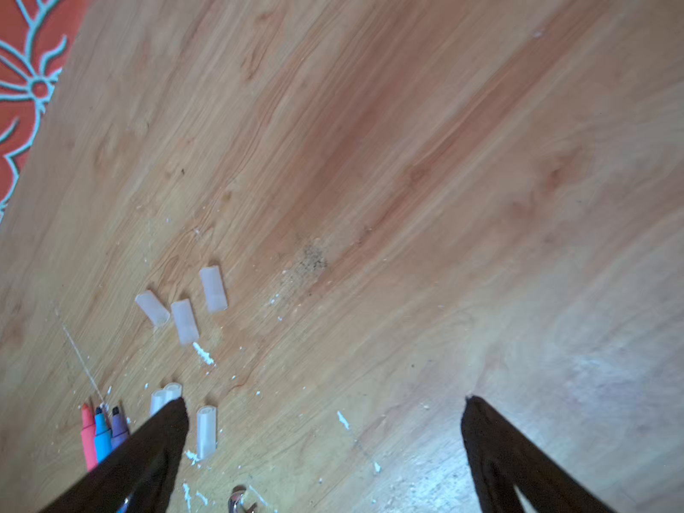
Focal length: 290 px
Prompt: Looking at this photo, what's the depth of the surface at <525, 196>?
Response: 163 mm

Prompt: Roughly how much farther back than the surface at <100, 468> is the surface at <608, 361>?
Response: 87 mm

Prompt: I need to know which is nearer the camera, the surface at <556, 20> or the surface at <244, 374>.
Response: the surface at <556, 20>

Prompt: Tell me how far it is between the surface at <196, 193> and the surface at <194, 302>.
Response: 95 mm

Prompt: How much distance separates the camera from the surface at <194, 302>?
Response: 261 mm

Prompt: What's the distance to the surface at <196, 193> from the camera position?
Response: 260 mm

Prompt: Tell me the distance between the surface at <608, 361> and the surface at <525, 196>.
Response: 86 mm

